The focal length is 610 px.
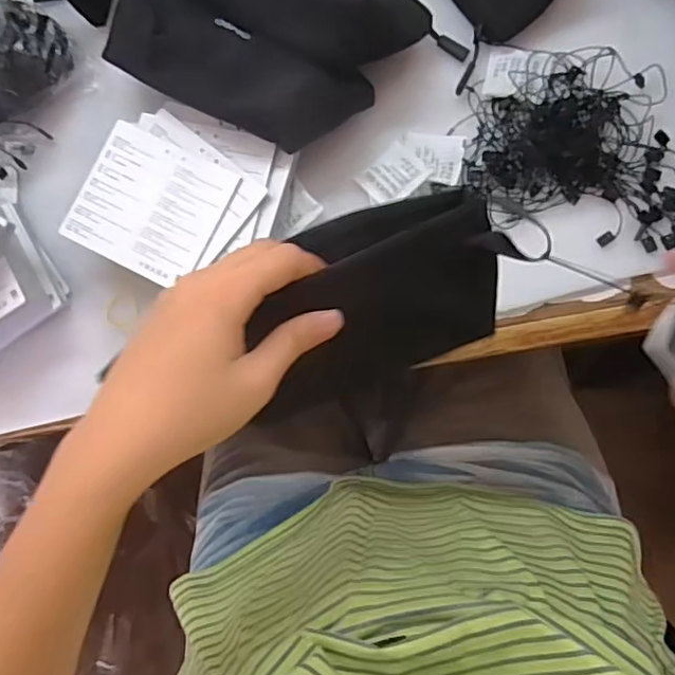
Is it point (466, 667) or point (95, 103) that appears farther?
point (95, 103)

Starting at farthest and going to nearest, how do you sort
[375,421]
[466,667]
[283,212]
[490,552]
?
[375,421]
[283,212]
[490,552]
[466,667]

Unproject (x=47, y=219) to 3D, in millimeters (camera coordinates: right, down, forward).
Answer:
(-223, -90, 456)

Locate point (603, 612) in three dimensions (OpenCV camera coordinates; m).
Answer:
(0.158, 0.165, 0.371)

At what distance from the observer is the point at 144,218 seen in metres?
0.412

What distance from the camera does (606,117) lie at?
0.407m

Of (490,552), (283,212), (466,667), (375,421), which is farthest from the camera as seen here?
(375,421)

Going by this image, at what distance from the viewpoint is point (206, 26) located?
0.398 meters

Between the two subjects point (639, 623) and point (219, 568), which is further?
point (219, 568)

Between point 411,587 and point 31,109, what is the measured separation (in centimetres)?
42.2

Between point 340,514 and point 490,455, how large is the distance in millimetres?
140

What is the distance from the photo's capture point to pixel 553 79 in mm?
412

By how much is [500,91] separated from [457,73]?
0.107 ft

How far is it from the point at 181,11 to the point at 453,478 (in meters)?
0.377

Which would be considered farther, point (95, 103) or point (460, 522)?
point (95, 103)

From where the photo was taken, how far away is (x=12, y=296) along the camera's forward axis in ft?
1.313

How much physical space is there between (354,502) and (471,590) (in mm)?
100

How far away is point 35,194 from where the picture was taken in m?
0.459

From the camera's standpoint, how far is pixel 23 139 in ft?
1.465

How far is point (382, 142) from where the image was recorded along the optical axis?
1.402ft

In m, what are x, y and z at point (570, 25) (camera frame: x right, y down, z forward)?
(0.157, -0.211, 0.420)

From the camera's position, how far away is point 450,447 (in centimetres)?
49.2

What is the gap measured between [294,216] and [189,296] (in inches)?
6.89
